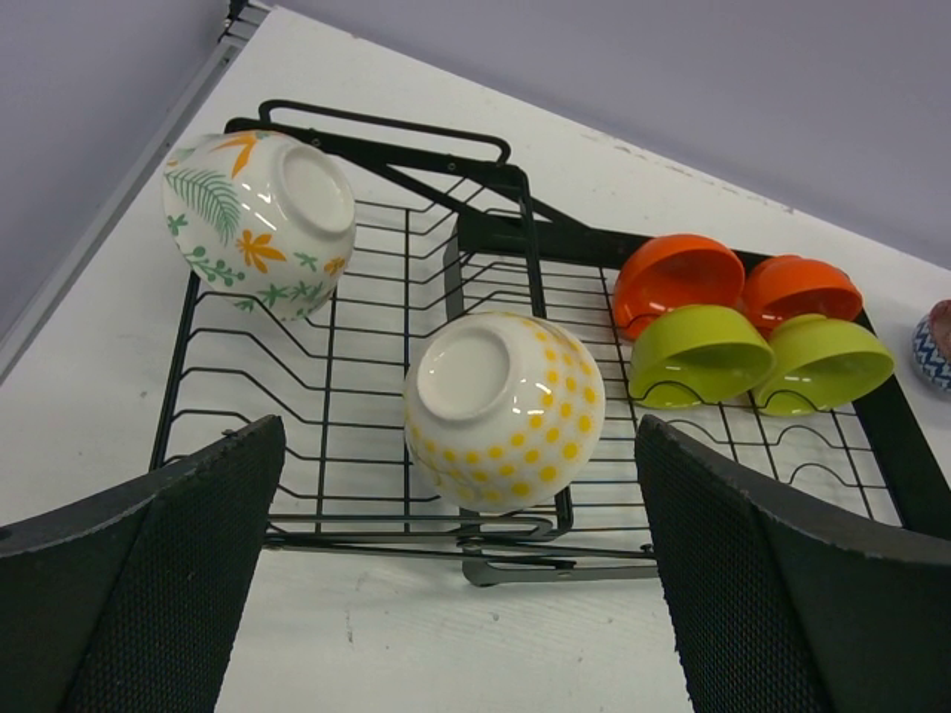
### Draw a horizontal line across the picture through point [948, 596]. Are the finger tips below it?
No.

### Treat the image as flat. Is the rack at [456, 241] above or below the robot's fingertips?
In the image, the rack at [456, 241] is above the robot's fingertips.

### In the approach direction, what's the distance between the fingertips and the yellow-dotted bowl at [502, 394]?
3.2 inches forward.

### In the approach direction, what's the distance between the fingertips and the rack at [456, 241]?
11.4 inches forward.

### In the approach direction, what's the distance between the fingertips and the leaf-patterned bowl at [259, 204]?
6.1 inches forward.

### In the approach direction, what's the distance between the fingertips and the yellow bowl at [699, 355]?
8.4 inches forward.

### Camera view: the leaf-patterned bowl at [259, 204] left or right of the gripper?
Left, no doubt.

